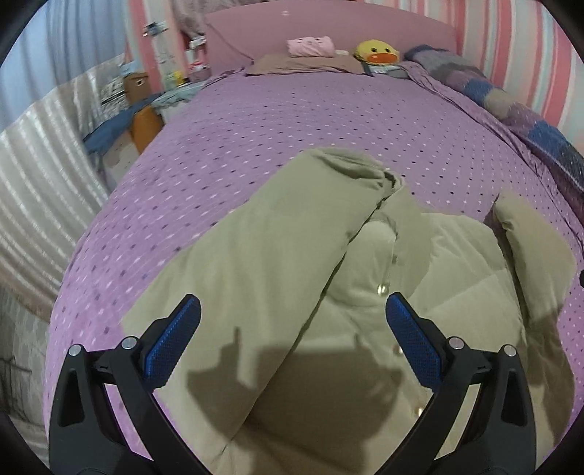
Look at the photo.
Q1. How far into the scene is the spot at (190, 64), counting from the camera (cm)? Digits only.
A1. 127.9

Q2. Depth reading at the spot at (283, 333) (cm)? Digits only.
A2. 17.0

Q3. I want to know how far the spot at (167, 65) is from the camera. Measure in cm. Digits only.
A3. 126.3

